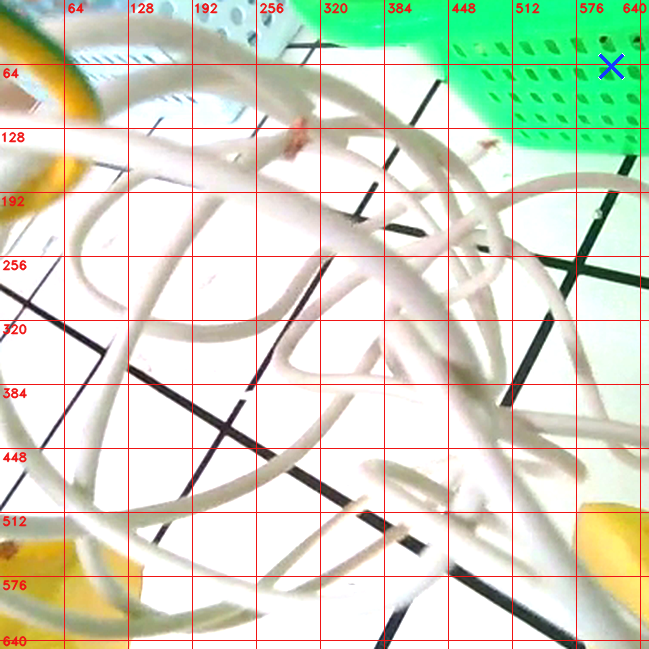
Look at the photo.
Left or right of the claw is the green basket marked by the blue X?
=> right
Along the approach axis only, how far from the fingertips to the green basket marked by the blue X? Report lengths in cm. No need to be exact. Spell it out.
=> eleven centimetres
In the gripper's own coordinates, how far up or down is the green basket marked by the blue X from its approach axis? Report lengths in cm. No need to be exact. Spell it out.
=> five centimetres up
